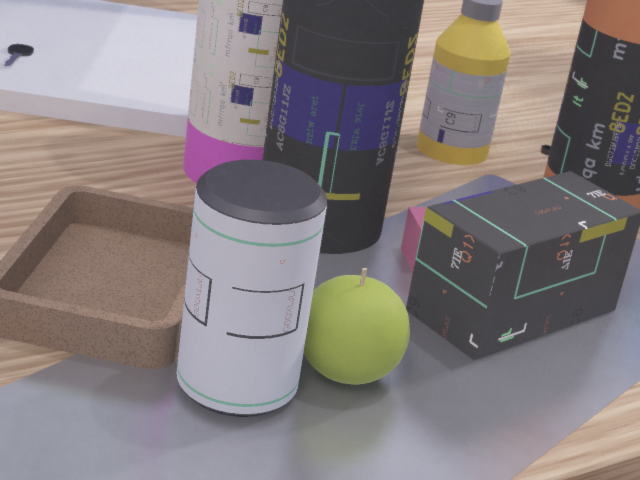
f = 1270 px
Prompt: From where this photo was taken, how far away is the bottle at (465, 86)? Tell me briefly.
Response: Looks like 0.965 metres.

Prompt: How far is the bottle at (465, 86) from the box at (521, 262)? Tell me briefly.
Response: About 0.269 metres, straight-line.

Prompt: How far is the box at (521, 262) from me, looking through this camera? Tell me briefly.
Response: Depth: 0.729 metres.

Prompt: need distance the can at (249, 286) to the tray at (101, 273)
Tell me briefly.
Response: Somewhere around 0.175 metres.

